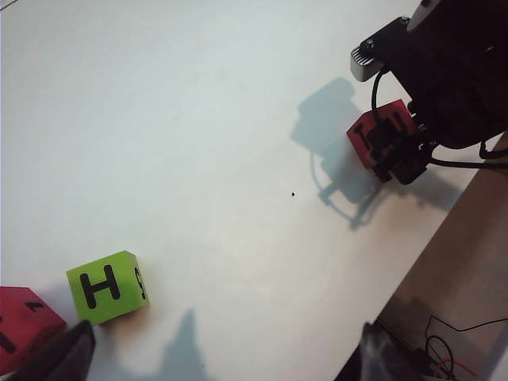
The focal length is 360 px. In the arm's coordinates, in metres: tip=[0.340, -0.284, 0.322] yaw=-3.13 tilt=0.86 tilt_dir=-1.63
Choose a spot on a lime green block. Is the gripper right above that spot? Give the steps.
Lime green block: pixel (106, 285)
Where the gripper would land: (225, 325)
Offset right in the image ≈ -0.103 m
Offset up in the image ≈ 0.031 m
Image right, in the arm's axes = (cos(yaw), sin(yaw)) = (cos(-3.13), sin(-3.13)) = (-1.000, -0.012)
Image up, in the arm's axes = (-sin(yaw), cos(yaw)) = (0.012, -1.000)
Move = offset right * image right + offset up * image up = -0.103 * (-1.000, -0.012) + 0.031 * (0.012, -1.000) = (0.103, -0.030) m
Goal = tip + move = (0.340, -0.284) + (0.103, -0.030) = (0.443, -0.314) m
Length of the move = sqrt(0.103^2 + (-0.030)^2) = 0.107 m
Lined up (within 0.02 m)? 0.107 >= 0.02, so no
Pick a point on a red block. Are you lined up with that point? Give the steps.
Red block: pixel (28, 323)
Where the gripper would land: (225, 325)
Offset right in the image ≈ -0.159 m
Offset up in the image ≈ -0.001 m
Image right, in the arm's axes = (cos(yaw), sin(yaw)) = (cos(-3.13), sin(-3.13)) = (-1.000, -0.012)
Image up, in the arm's axes = (-sin(yaw), cos(yaw)) = (0.012, -1.000)
Move = offset right * image right + offset up * image up = -0.159 * (-1.000, -0.012) + (-0.001) * (0.012, -1.000) = (0.159, 0.003) m
Goal = tip + move = (0.340, -0.284) + (0.159, 0.003) = (0.499, -0.281) m
Length of the move = sqrt(0.159^2 + 0.003^2) = 0.159 m
Lined up (within 0.02 m)? 0.159 >= 0.02, so no
